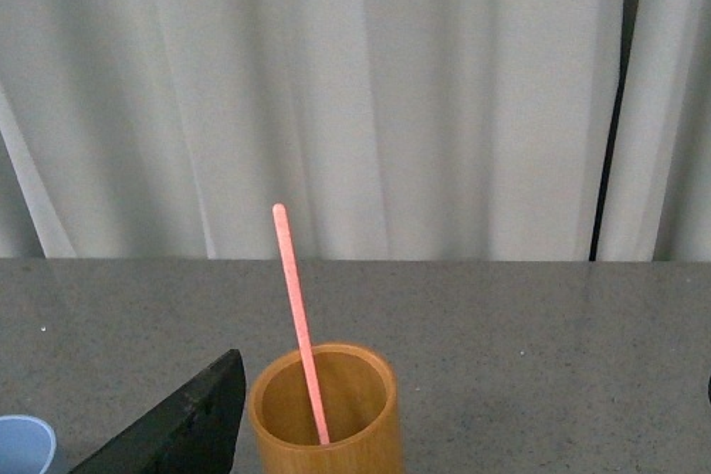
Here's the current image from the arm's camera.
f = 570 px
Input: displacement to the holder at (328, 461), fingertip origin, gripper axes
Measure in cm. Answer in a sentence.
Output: It's 5.3 cm to the left, 15.9 cm down and 10.6 cm forward.
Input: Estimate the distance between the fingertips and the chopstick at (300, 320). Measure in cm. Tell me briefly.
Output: About 22.7 cm from the chopstick at (300, 320).
